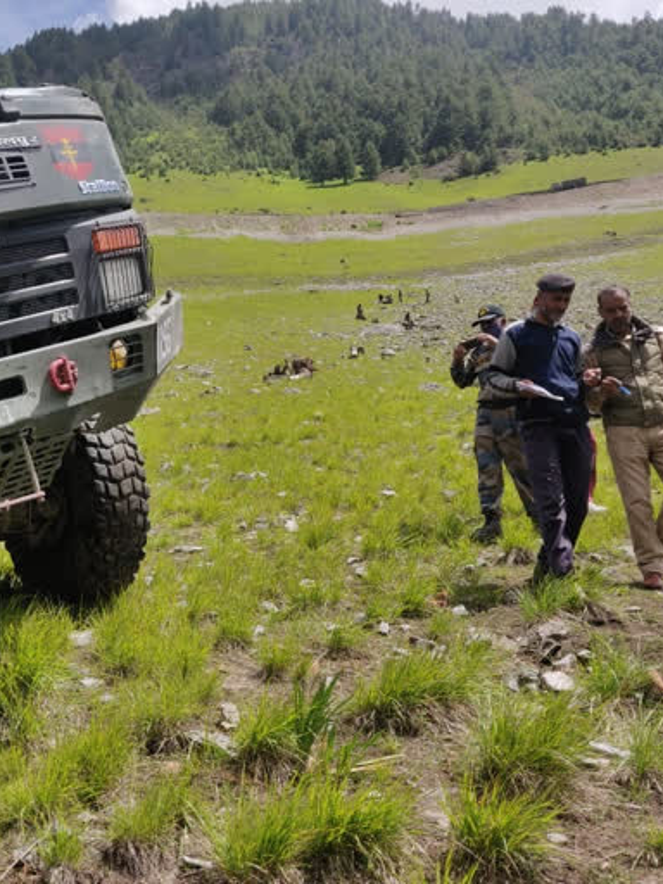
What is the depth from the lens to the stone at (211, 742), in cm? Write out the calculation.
Opposite edges: (181, 733), (235, 749)
Real span parallel to the image plane ~ 24.9 cm
Apparent span = sqrt((235 - 181)**2 + (749 - 733)**2) = 56 px
Focal length ~ 900 px
Depth = focal length * real span / apparent span = 900 * 24.9 / 56 = 400.2 cm
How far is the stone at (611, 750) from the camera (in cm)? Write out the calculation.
Opposite edges: (589, 742), (628, 758)
Real span parallel to the image plane ~ 17.1 cm
Apparent span = sqrt((628 - 589)**2 + (758 - 742)**2) = 42 px
Depth = focal length * real span / apparent span = 900 * 17.1 / 42 = 366.4 cm
